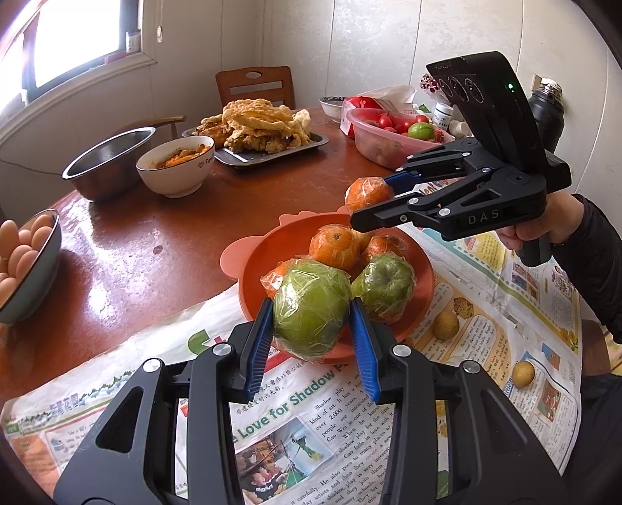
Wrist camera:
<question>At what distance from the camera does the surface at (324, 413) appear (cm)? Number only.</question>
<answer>12.2</answer>
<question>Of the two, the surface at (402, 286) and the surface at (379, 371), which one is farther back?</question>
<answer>surface at (402, 286)</answer>
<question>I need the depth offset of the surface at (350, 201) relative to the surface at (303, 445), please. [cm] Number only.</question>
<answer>7.7</answer>
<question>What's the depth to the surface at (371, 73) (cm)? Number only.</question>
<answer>78.4</answer>
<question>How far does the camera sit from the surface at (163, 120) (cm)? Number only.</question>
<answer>79.1</answer>
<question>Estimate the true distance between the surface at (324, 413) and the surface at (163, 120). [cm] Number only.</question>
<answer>114.7</answer>
